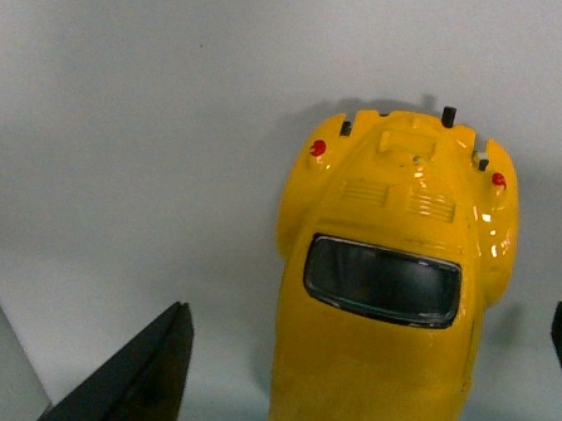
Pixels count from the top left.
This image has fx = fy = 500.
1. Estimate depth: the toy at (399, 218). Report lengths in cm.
8.4
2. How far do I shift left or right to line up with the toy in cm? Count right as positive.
0.5
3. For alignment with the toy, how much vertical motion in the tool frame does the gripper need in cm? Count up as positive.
2.5
